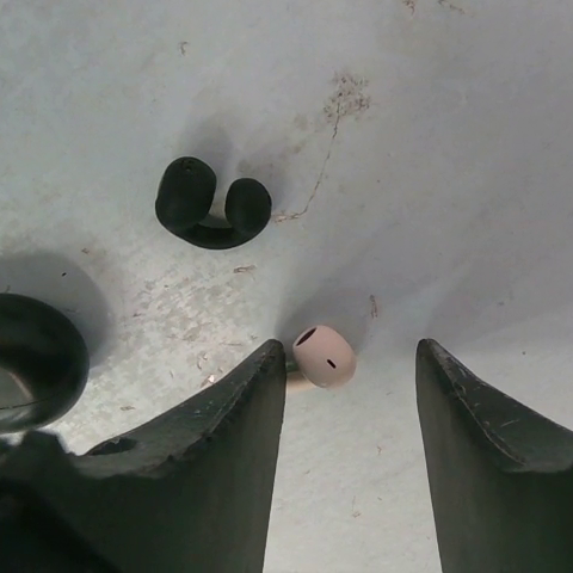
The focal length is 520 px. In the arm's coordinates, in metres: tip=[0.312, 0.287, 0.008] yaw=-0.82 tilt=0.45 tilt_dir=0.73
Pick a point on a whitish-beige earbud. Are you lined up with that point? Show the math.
Whitish-beige earbud: at (322, 351)
Going straight down, the gripper lands at: (348, 348)
Offset right in the image ≈ -0.006 m
Offset up in the image ≈ 0.000 m
Image right, in the arm's axes = (cos(yaw), sin(yaw)) = (cos(-0.82), sin(-0.82)) = (0.682, -0.731)
Image up, in the arm's axes = (-sin(yaw), cos(yaw)) = (0.731, 0.682)
Move = offset right × image right + offset up × image up = -0.006 × (0.682, -0.731) + 0.000 × (0.731, 0.682) = (-0.004, 0.004) m
New position = tip + move = (0.312, 0.287) + (-0.004, 0.004) = (0.308, 0.291) m
Distance to move = √((-0.004)² + 0.004²) = 0.006 m
Lined up (within 0.02 m)? 0.006 < 0.02, so yes
